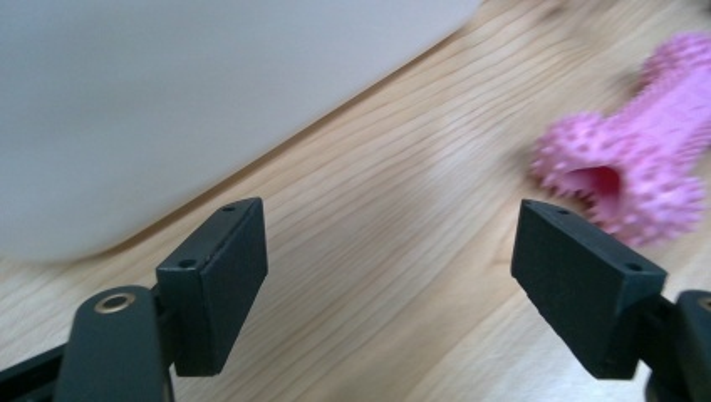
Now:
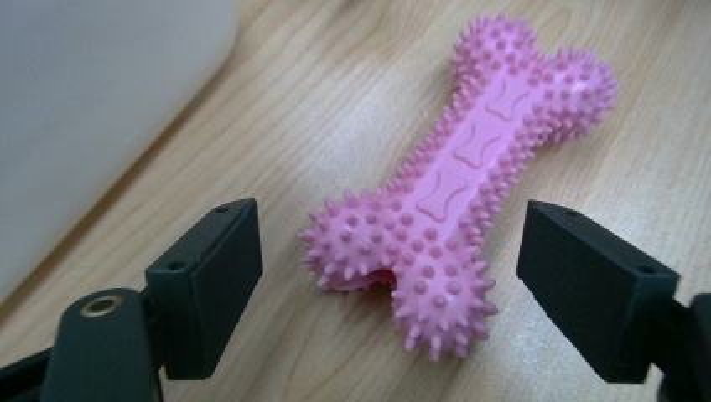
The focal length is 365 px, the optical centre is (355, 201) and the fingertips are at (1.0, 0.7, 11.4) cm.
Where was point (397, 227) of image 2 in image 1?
[626, 140]
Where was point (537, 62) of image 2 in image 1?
out of view
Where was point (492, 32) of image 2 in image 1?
[696, 42]
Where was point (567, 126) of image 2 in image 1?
out of view
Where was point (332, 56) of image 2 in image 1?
[536, 45]
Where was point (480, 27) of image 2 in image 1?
[682, 39]
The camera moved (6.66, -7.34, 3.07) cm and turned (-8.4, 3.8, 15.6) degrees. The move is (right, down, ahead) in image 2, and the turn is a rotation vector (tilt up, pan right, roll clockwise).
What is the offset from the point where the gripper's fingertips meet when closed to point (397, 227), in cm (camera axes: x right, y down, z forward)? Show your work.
Same point in image 1: (626, 140)
Lens distortion: small
With the camera's turn undone = (626, 140) rotated by (8.4, -3.8, -15.6) degrees = (569, 19)
Disparity in y = 19 - 227 = -208 px
Pixels from centre = 19 - 201 = -182 px
Depth = (focal length × move down - pixels from centre × move ahead) / disparity = (365 × (-7.34) - (-182) × 3.07) / (-208) = (-2679.1 - (-558.74)) / (-208) = -2120.36 / (-208) = 10.2 cm
Right of the camera = (x - centre x) × depth / focal length = (397 - 355) × 10.2 / 365 = 1.2 cm
Down from the camera = (y - centre y) × depth / focal length = (227 - 201) × 10.2 / 365 = 0.7 cm
Offset = (right, down, depth) - fingertips = (1.2, 0.7, 10.2) - (1.0, 0.7, 11.4) = (0.2, 0.0, -1.2) cm
Is that point where the fingertips would close? yes
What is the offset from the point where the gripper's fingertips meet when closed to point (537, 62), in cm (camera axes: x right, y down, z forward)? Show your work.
Same point in image 1: out of view, so can't triangulate
Depth by eye ≈ 11.9 cm
Right of the camera = (x - centre x) × depth / focal length = (537 - 355) × 11.9 / 365 = 5.9 cm
Down from the camera = (y - centre y) × depth / focal length = (62 - 201) × 11.9 / 365 = -4.5 cm
Offset = (right, down, depth) - fingertips = (5.9, -4.5, 11.9) - (1.0, 0.7, 11.4) = (4.9, -5.2, 0.5) cm
Is that point where the fingertips would close? no
